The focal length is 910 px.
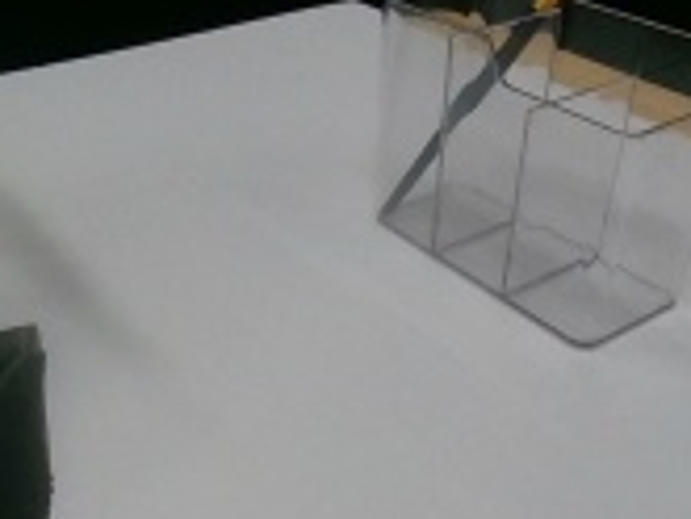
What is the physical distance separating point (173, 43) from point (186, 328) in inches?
12.92

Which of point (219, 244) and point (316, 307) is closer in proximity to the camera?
point (316, 307)

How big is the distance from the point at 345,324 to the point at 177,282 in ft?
0.24

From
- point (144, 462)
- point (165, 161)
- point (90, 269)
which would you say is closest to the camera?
point (144, 462)

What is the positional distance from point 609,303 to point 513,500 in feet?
0.32

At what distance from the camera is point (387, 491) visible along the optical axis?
0.908ft

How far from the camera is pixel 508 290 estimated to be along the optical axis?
36.2 cm

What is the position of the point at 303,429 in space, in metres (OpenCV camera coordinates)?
(-0.014, 0.057, 0.301)

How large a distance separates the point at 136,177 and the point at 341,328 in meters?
0.16

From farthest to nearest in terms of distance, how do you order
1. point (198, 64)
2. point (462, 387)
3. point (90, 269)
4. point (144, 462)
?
1. point (198, 64)
2. point (90, 269)
3. point (462, 387)
4. point (144, 462)

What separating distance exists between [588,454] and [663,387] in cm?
4.9

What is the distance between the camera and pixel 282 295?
0.37 metres

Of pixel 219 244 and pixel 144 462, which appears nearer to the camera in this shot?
pixel 144 462

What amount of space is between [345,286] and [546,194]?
91mm

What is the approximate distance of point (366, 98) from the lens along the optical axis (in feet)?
1.80

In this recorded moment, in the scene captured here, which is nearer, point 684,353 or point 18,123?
point 684,353

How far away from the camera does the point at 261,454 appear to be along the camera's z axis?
0.29 metres

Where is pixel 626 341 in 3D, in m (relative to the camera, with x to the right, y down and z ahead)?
(0.105, 0.031, 0.345)

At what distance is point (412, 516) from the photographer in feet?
0.88

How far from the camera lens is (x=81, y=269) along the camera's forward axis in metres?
0.38

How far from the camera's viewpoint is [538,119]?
0.32m

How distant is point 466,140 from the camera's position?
354 millimetres

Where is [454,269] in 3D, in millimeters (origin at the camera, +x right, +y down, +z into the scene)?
(45, 5, 384)
